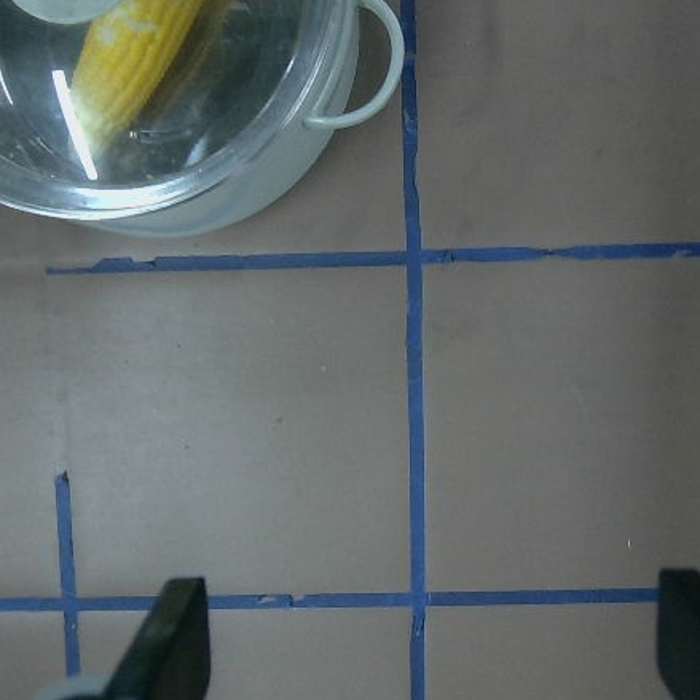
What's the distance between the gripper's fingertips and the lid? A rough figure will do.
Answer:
0.36 metres.
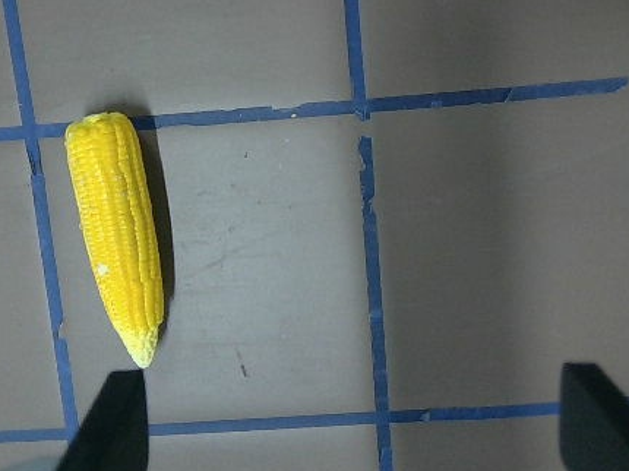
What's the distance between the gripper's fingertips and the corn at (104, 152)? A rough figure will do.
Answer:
0.33 metres.
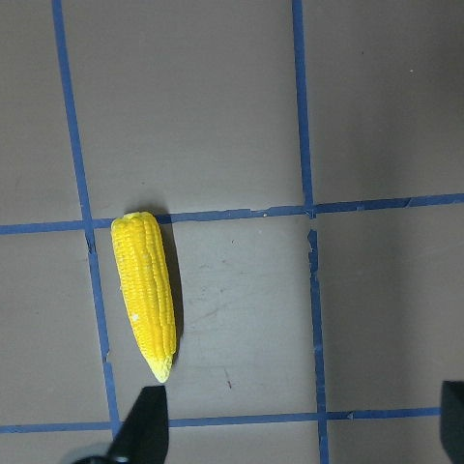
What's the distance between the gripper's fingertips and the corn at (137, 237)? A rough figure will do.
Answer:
0.33 metres.
